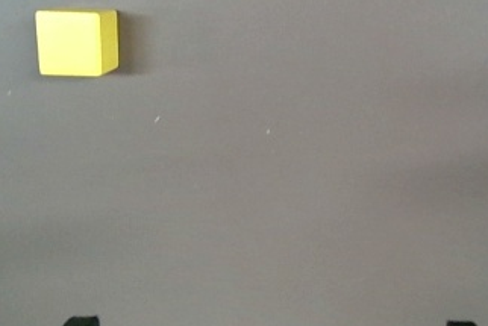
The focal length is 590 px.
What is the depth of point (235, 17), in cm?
50.4
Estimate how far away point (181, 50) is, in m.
0.509
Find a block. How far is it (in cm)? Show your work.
Position in the image: (75, 43)
Opposite edges: (37, 43), (118, 43)
Apparent size = 118 - 37 = 81 px
Physical size ≈ 6.3 cm
Distance = focal length × physical size / apparent size = 590 × 6.3 / 81 = 45.9 cm
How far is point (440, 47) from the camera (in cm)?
51.4
